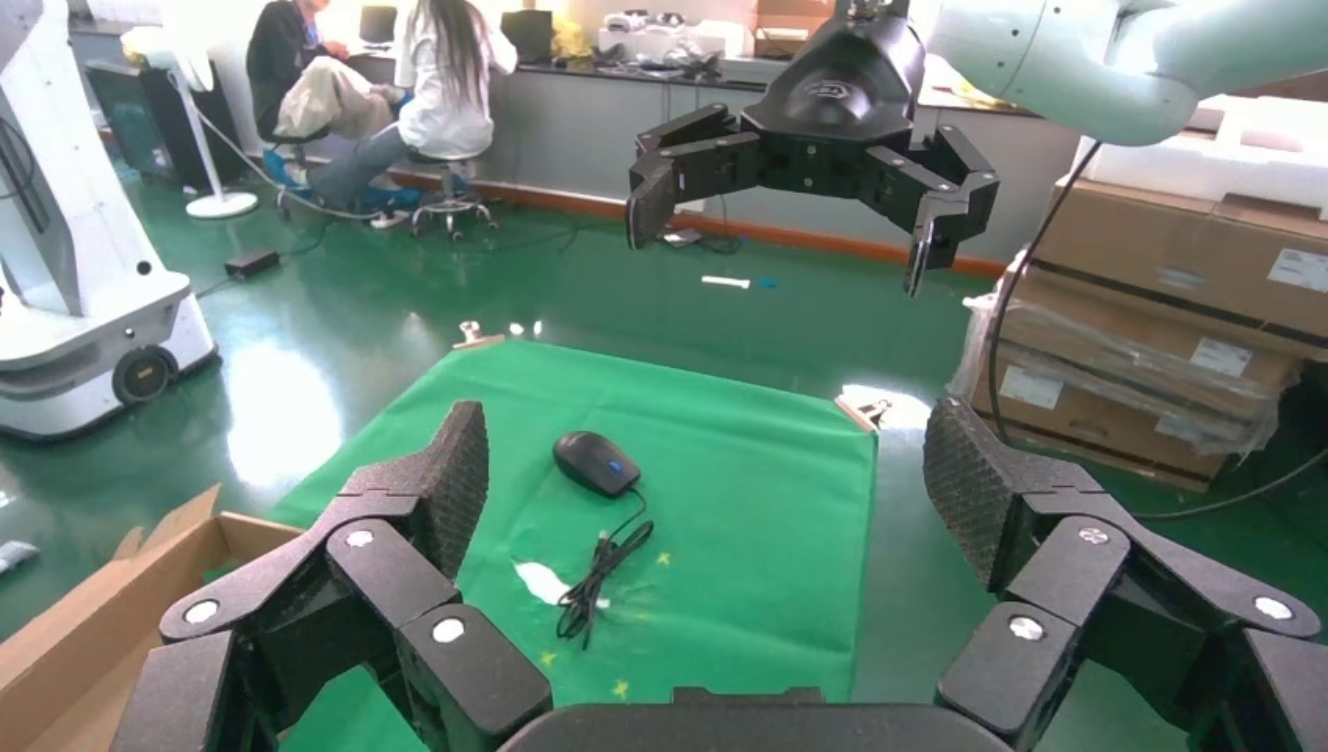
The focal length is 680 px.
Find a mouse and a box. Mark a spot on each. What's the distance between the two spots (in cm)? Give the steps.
Mouse: at (592, 461), depth: about 73.2 cm
Box: at (1209, 265), depth: about 156.0 cm
Difference across the image: about 138.2 cm
Depth difference = 156.0 - 73.2 = 82.8 cm
Straight-line distance = sqrt(difference across the image^2 + depth difference^2) = sqrt(138.2^2 + 82.8^2) = 161.1 cm
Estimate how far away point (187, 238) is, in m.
3.164
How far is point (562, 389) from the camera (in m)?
0.879
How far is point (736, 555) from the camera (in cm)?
66.4
